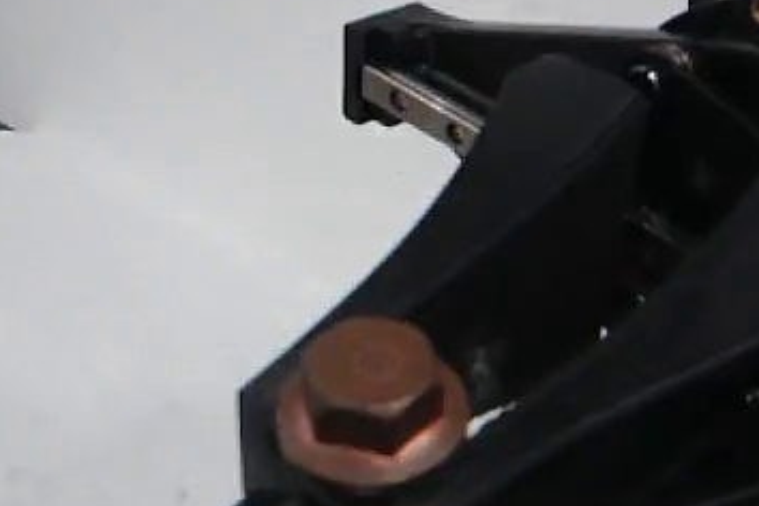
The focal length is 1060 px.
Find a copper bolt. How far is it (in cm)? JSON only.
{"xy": [371, 412], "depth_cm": 11.0}
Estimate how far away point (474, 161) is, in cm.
14.5
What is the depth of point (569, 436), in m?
0.114
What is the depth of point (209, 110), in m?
0.794
